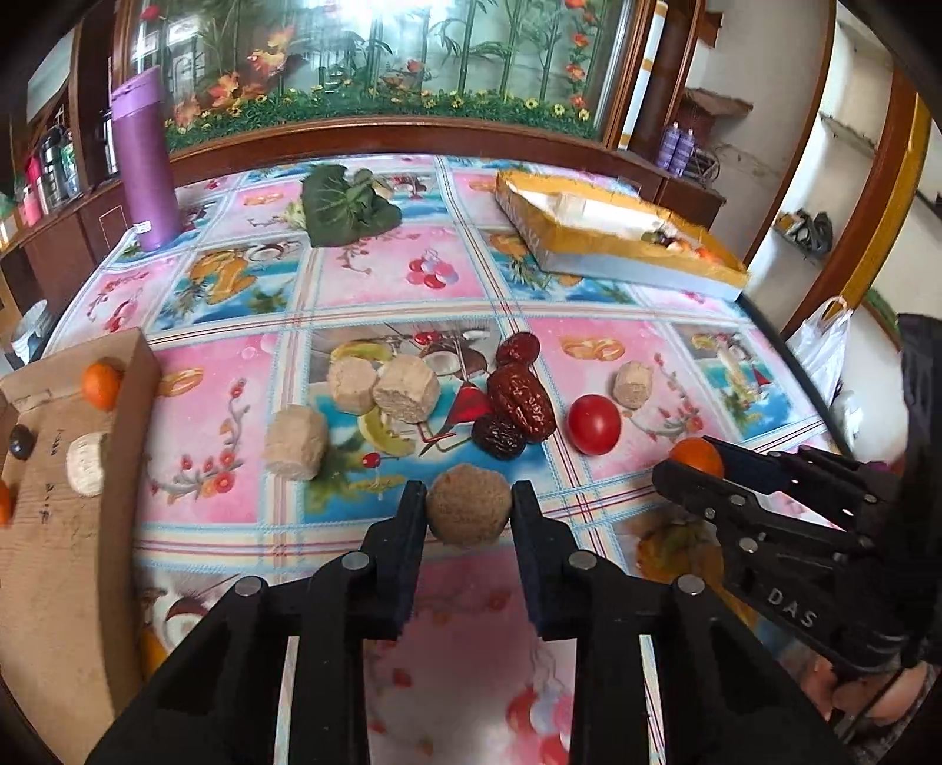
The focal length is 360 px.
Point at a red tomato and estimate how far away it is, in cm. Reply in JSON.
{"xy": [593, 421], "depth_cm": 17.4}
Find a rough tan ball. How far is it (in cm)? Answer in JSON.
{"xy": [469, 500], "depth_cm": 10.6}
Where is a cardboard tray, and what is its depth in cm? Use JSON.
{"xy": [560, 248], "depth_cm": 27.4}
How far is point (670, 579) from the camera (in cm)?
14.5
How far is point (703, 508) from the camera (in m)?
0.120
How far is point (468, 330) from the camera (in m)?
0.234
